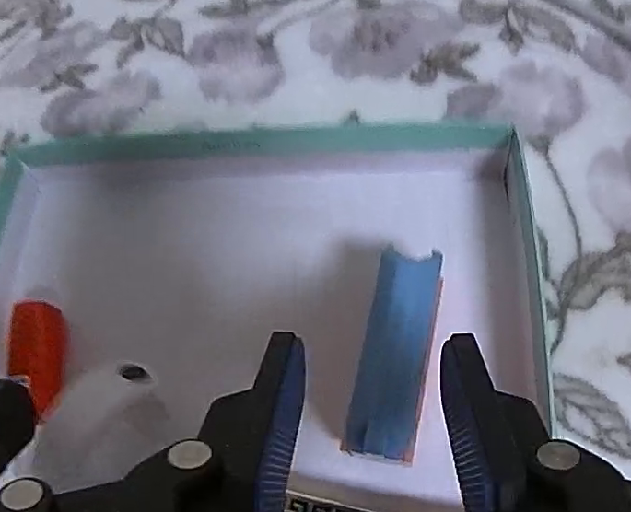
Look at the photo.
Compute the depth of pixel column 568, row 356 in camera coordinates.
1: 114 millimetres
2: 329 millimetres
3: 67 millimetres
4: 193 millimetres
4
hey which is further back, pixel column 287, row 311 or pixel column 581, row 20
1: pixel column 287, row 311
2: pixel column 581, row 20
2
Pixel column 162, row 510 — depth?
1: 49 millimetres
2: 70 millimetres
2
